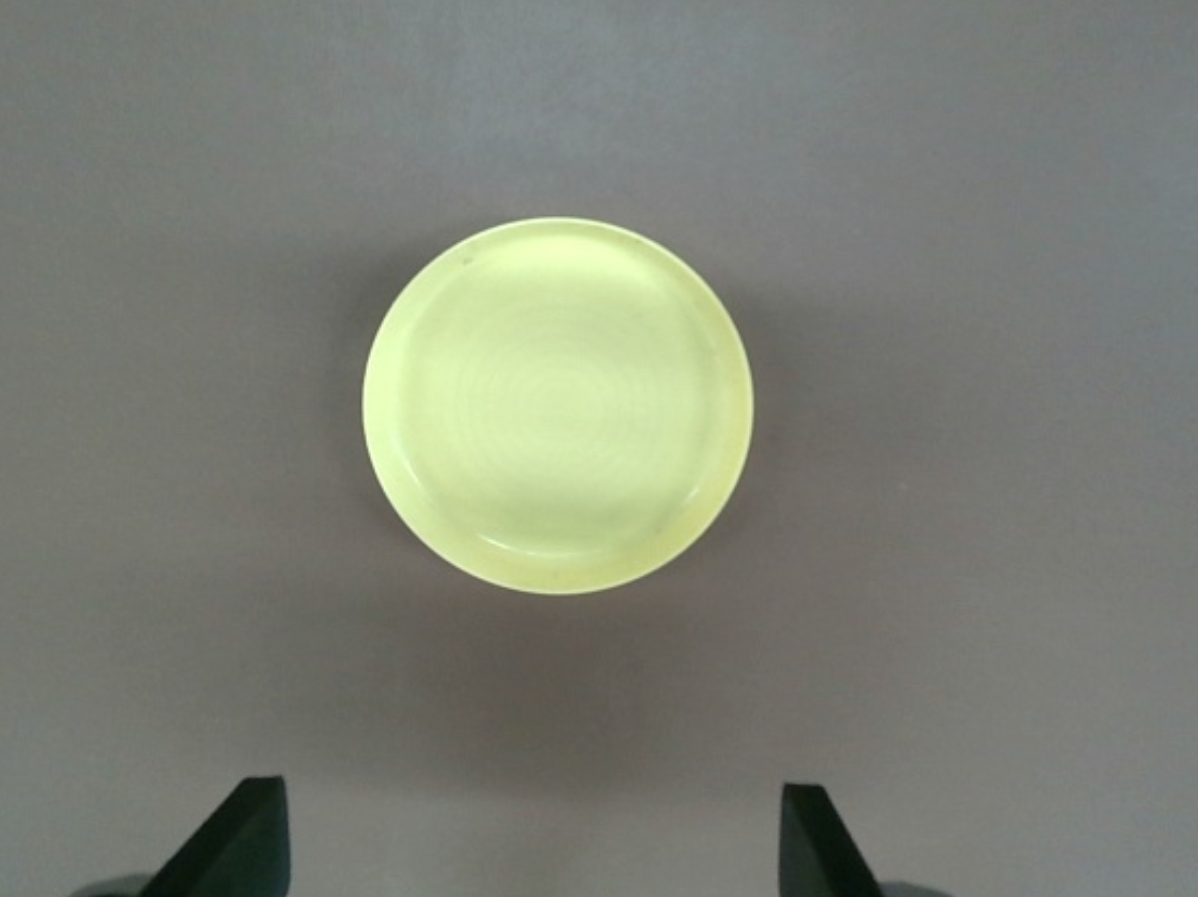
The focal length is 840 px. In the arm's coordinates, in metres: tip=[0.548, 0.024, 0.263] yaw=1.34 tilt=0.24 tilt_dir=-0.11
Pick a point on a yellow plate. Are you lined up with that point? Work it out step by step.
Yellow plate: pixel (560, 404)
Going straight down, the gripper lands at: (553, 429)
Gap right in the picture ≈ 0.003 m
Gap up in the picture ≈ 0.013 m
Picture right, in the arm's axes = (cos(yaw), sin(yaw)) = (cos(1.34), sin(1.34)) = (0.229, 0.973)
Picture up, in the arm's axes = (-sin(yaw), cos(yaw)) = (-0.973, 0.229)
Move = gap right · picture right + gap up · picture up = 0.003 · (0.229, 0.973) + 0.013 · (-0.973, 0.229) = (-0.012, 0.006) m
Target = tip + move = (0.548, 0.024) + (-0.012, 0.006) = (0.536, 0.030) m
Length of the move = √((-0.012)² + 0.006²) = 0.013 m
Lined up (within 0.02 m)? 0.013 < 0.02, so yes
